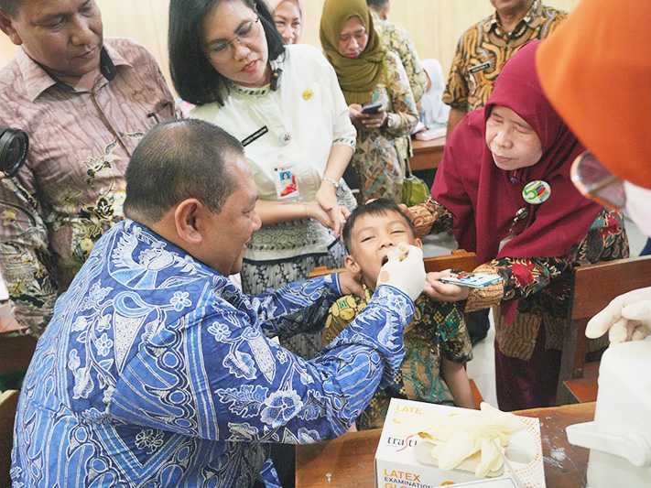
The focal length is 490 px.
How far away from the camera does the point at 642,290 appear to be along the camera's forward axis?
107 centimetres

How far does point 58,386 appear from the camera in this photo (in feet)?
3.19

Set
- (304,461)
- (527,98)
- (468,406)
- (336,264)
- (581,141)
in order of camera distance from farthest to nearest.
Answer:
(336,264), (468,406), (527,98), (304,461), (581,141)

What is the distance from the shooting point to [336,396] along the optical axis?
1.04 m

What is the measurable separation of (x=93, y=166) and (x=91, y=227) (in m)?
0.20

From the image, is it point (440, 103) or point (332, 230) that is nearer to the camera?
point (332, 230)

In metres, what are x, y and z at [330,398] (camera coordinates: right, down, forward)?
(0.01, 0.32, 1.03)

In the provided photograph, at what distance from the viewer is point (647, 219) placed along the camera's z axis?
1.75 ft

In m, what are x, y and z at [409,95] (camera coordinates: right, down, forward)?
(0.52, -0.92, 3.06)

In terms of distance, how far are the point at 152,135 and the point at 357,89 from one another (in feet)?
7.08

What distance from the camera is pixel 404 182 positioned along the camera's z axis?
3.27 metres

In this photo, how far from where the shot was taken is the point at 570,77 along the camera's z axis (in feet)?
1.76

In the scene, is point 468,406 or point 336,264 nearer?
point 468,406

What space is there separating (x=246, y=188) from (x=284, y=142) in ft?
2.50

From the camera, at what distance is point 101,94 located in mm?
1667

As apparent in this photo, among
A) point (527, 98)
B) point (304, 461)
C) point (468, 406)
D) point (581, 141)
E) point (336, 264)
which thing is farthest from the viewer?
point (336, 264)

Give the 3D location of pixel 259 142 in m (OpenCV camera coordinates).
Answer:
(-0.24, -0.38, 1.82)

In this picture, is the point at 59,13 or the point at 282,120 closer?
the point at 59,13

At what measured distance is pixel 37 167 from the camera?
1.53 meters

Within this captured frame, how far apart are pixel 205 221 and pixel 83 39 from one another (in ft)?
2.77

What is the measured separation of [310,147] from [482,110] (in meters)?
0.64

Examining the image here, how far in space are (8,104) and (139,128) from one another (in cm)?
39

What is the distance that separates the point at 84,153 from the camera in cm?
157
